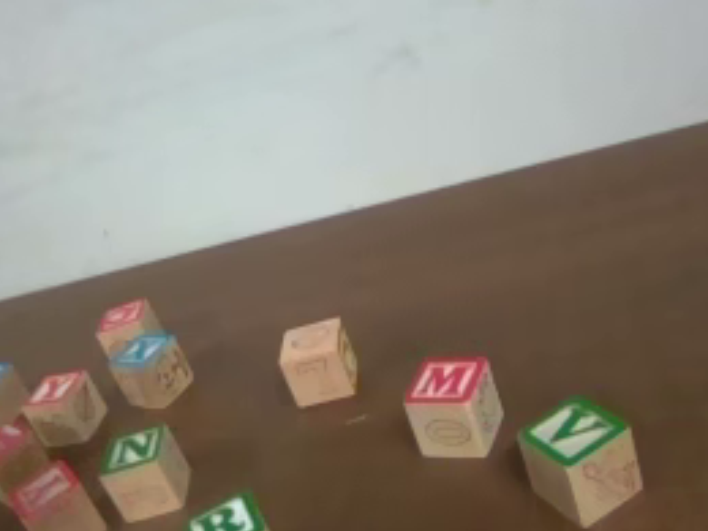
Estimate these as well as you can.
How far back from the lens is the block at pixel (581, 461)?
0.31 metres
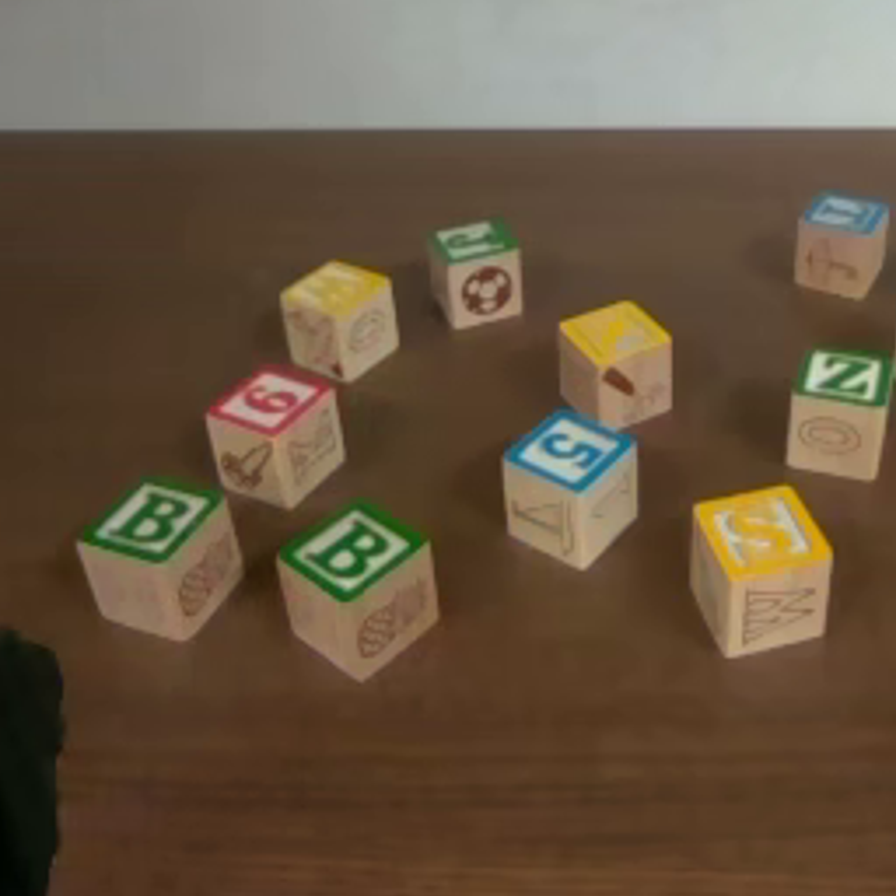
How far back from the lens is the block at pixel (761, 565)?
0.30 metres
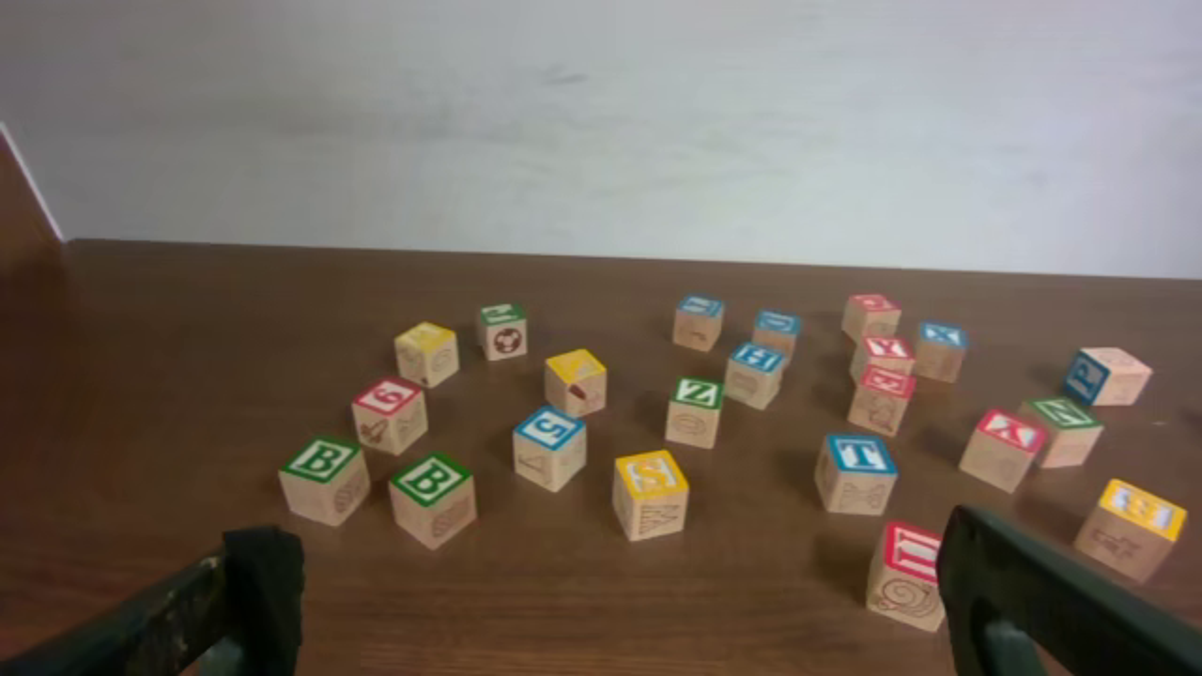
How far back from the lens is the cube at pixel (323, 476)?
0.30 metres
